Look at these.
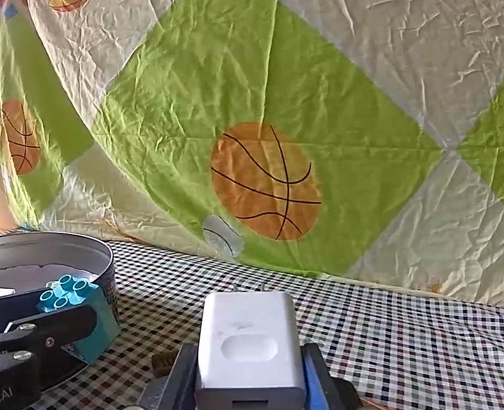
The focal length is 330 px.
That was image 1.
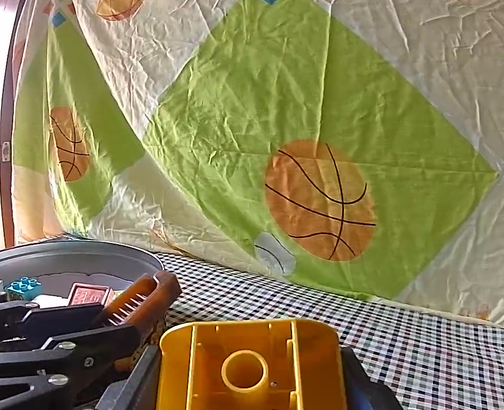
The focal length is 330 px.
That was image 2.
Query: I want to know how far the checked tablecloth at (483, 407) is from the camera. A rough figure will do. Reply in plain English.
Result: 20 centimeters.
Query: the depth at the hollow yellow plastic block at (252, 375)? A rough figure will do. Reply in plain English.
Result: 8 centimeters.
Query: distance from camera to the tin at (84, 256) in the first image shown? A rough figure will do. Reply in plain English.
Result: About 37 centimeters from the camera.
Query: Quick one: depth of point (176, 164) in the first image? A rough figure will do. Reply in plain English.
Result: I'd say 47 centimeters.
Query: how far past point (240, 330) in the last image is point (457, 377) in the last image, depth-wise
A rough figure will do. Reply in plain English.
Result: Approximately 16 centimeters.
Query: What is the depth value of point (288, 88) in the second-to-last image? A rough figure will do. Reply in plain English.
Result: About 40 centimeters.
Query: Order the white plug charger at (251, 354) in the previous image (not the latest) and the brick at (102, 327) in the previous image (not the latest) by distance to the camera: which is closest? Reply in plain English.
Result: The white plug charger is in front.
